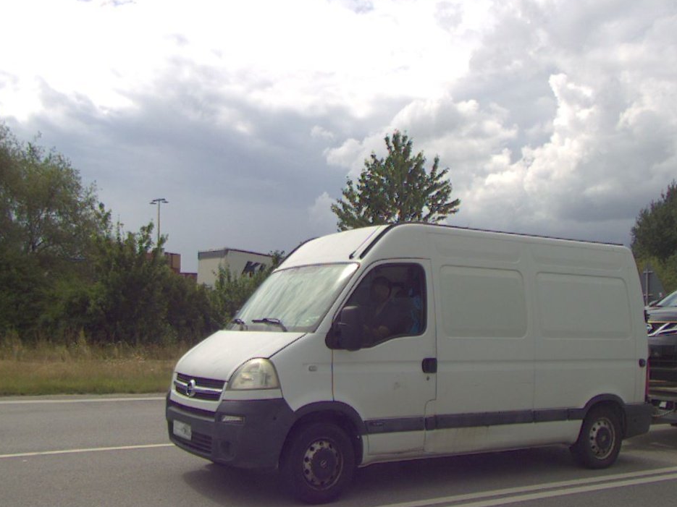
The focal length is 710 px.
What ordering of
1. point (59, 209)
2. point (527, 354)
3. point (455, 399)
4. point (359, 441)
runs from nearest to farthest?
point (359, 441) → point (455, 399) → point (527, 354) → point (59, 209)

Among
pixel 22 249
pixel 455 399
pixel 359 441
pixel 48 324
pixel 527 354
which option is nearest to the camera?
pixel 359 441

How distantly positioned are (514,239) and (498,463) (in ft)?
7.37

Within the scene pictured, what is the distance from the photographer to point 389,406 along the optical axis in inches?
260

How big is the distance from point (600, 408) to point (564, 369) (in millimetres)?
726

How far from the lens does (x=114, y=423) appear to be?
9.22m

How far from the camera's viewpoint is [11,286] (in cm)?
2607

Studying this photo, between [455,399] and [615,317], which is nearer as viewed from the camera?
[455,399]

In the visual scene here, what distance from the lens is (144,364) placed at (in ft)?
61.1

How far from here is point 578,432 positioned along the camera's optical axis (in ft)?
25.2

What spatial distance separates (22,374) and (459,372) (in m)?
11.4

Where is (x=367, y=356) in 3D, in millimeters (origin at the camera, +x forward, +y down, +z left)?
(6251, 874, -246)

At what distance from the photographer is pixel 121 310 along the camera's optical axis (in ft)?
86.0

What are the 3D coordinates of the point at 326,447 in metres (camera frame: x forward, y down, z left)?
(6.10, 1.62, 0.10)

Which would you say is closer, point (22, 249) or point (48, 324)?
point (48, 324)

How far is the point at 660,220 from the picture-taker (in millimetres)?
59329

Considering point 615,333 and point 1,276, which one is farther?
point 1,276

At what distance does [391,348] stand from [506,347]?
1406 millimetres

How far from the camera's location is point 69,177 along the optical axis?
31.2 metres

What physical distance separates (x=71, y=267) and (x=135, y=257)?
18.5ft

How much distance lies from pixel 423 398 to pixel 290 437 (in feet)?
4.15

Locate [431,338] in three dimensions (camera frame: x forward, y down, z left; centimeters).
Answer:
(643, 74, -82)

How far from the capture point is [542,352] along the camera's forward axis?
7.38 m
